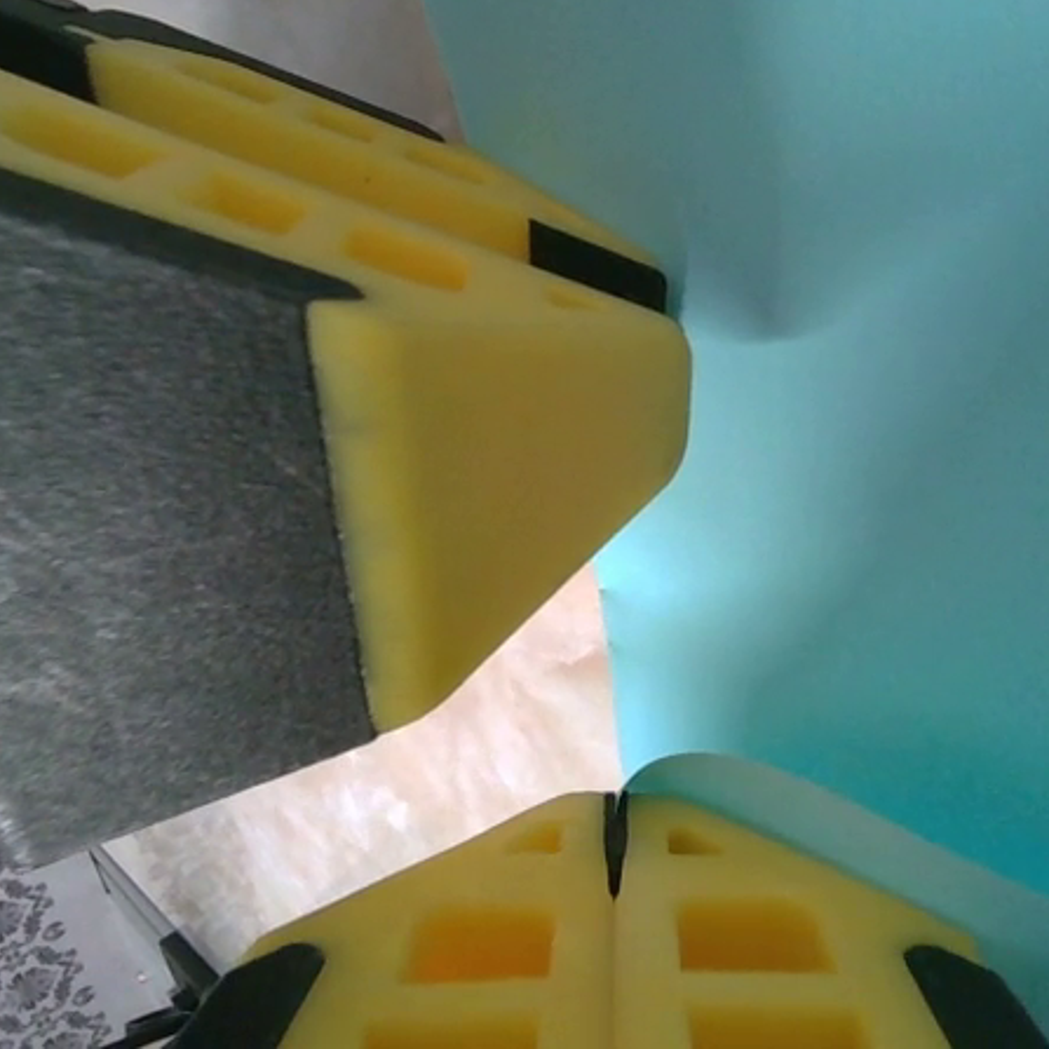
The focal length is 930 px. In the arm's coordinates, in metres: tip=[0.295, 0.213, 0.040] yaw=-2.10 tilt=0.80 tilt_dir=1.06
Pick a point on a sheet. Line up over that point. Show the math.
Sheet: pixel (1036, 393)
Going straight down, the gripper lands at: (785, 716)
Offset right in the picture ≈ 0.020 m
Offset up in the picture ≈ 0.047 m
Picture right, in the arm's axes = (cos(yaw), sin(yaw)) = (cos(-2.10), sin(-2.10)) = (-0.505, -0.863)
Picture up, in the arm's axes = (-sin(yaw), cos(yaw)) = (0.863, -0.505)
Move = offset right * picture right + offset up * picture up = 0.020 * (-0.505, -0.863) + 0.047 * (0.863, -0.505) = (0.030, -0.041) m
Goal = tip + move = (0.295, 0.213) + (0.030, -0.041) = (0.325, 0.172) m
Distance to move = sqrt(0.030^2 + (-0.041)^2) = 0.051 m
Lined up to begin with (within 0.02 m)? 0.051 >= 0.02, so no
